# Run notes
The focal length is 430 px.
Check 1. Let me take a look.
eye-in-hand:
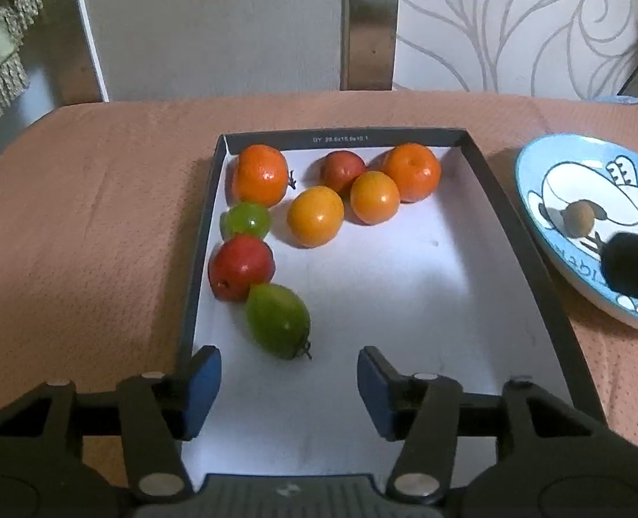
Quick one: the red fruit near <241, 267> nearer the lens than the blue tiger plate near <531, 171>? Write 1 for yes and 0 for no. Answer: 1
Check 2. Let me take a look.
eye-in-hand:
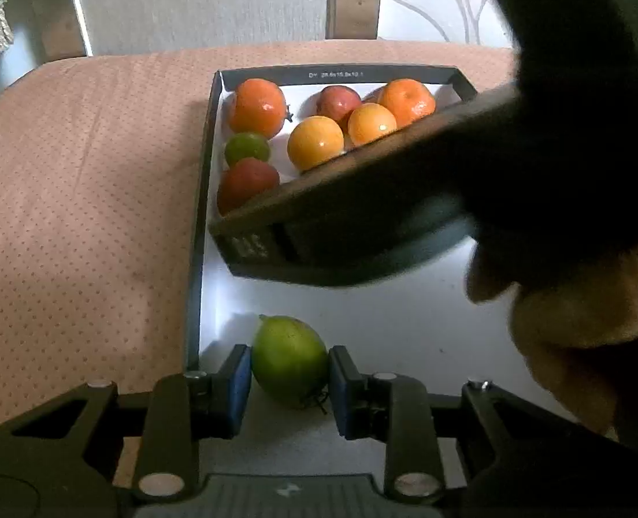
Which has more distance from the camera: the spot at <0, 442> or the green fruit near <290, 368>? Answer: The green fruit near <290, 368>.
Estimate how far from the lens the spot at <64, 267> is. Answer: 21 centimetres.
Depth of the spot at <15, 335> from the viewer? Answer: 18 centimetres.
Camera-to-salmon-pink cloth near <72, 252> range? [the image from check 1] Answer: 26 centimetres.
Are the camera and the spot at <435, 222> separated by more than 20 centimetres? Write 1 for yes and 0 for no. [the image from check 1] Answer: 1
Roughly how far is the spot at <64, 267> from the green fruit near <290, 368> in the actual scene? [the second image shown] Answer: 15 centimetres.
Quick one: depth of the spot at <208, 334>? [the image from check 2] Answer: 19 centimetres.
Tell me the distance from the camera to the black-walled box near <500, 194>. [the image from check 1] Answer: 25 centimetres.
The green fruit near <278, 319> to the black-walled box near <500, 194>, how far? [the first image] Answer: 15 centimetres.
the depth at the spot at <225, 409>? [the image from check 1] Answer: 19 centimetres.
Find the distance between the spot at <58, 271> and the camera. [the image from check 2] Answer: 21 centimetres.
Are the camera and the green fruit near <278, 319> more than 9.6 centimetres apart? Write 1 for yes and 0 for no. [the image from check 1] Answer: 1
